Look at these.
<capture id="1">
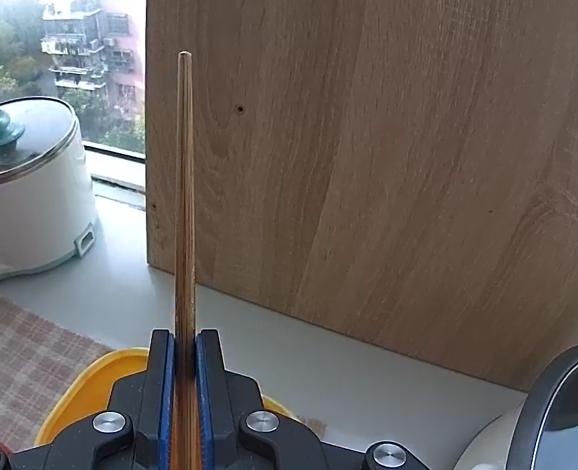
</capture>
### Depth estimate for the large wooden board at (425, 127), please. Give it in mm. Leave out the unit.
289

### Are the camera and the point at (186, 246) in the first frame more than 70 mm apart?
Yes

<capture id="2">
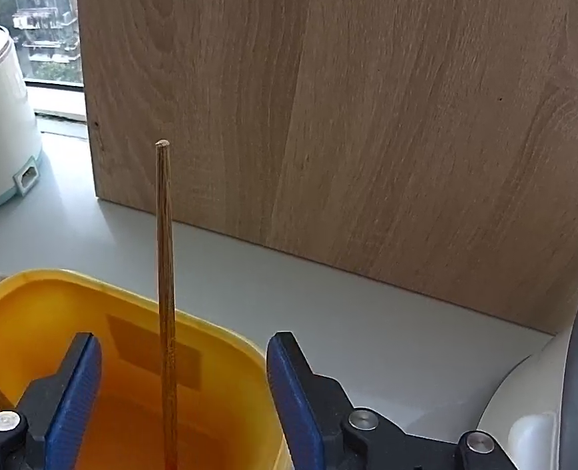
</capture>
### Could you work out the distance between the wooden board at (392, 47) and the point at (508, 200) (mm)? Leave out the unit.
144

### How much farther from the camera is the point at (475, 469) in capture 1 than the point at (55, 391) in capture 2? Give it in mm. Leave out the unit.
152

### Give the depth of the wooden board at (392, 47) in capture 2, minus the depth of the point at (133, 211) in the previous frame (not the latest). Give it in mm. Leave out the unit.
-267

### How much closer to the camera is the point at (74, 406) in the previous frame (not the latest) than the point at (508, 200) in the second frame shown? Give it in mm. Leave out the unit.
82

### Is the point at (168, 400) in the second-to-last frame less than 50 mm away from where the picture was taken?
No

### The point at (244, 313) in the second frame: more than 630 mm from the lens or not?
No

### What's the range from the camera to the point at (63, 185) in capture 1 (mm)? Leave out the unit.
369

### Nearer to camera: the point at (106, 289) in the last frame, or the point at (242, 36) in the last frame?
point at (106, 289) in the last frame

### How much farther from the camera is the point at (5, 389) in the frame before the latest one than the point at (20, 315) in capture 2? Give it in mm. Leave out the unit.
150

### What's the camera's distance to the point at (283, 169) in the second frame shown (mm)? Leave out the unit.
310

